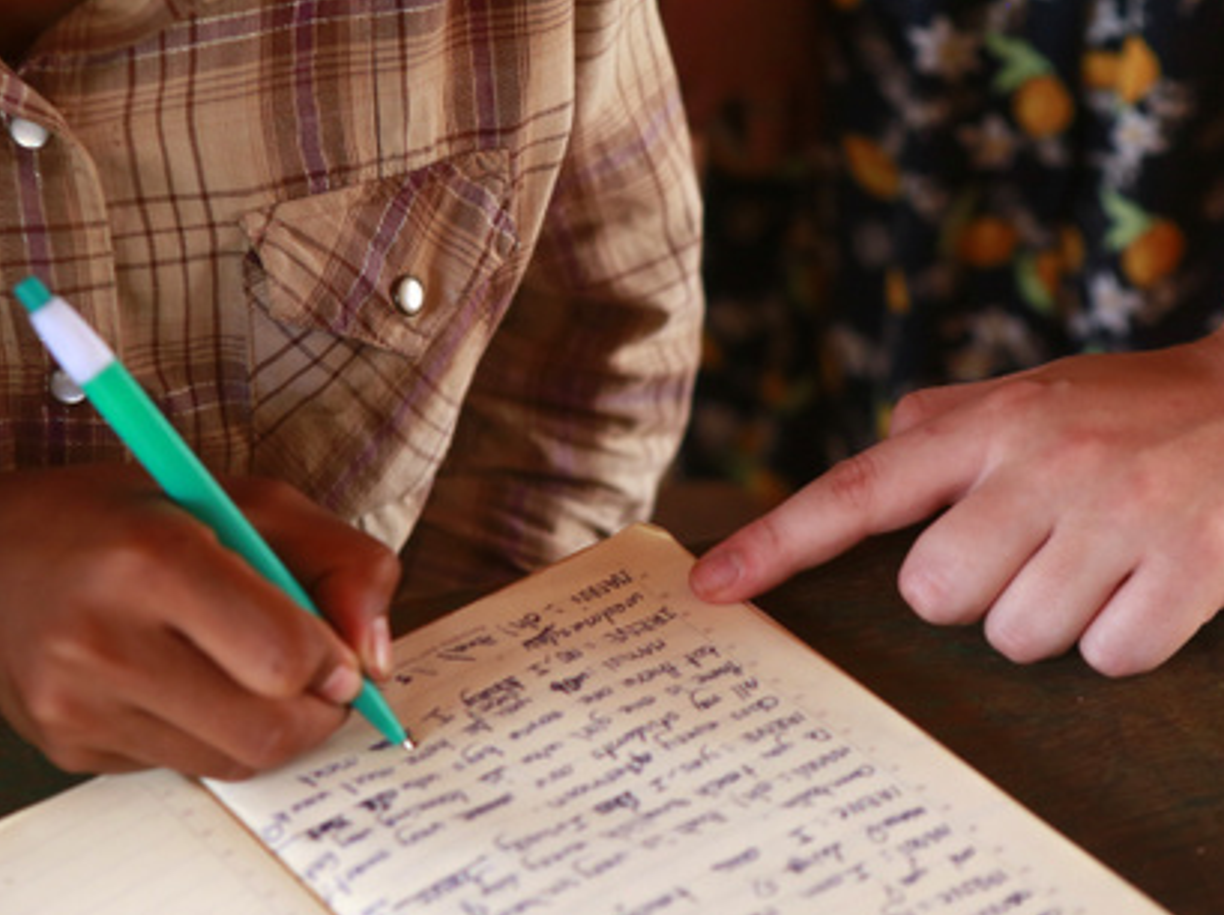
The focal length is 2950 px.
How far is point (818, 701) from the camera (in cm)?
60.4
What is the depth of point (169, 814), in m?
0.579
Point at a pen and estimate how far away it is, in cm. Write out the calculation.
Position in the image: (169, 458)
Opposite edges: (25, 279), (414, 746)
Apparent size = sqrt((414 - 25)^2 + (746 - 279)^2) = 608 px
Actual size: about 11.6 cm
Distance = focal length * actual size / apparent size = 2950 * 11.6 / 608 = 56.3 cm
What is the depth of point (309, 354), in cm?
73.6
